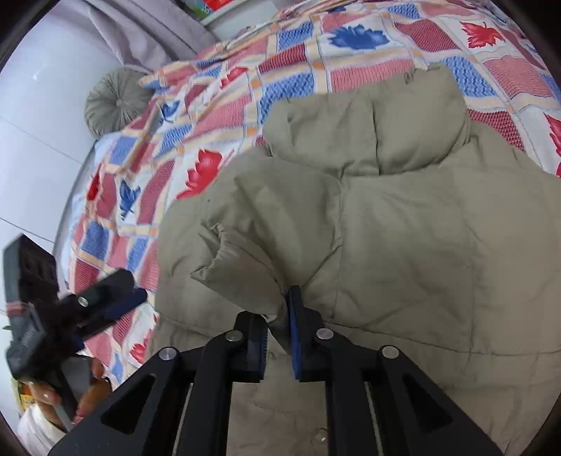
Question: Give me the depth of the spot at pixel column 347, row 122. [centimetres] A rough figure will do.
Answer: 18 cm

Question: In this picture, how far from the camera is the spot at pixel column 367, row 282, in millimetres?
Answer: 142 mm

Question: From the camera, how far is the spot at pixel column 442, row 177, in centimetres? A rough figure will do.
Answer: 14 cm

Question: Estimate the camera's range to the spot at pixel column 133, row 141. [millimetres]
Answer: 499 mm

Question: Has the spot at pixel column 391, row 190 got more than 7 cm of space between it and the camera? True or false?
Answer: true

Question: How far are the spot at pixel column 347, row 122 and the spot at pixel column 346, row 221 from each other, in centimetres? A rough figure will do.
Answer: 10 cm

